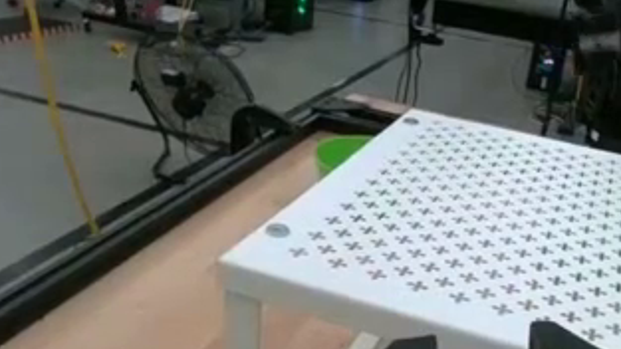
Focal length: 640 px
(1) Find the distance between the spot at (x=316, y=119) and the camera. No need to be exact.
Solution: 83 cm
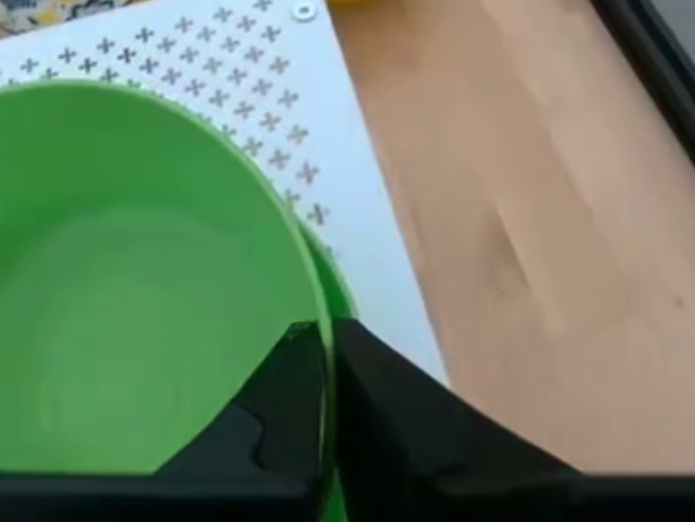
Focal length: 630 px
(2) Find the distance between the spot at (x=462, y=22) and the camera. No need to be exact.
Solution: 41 cm
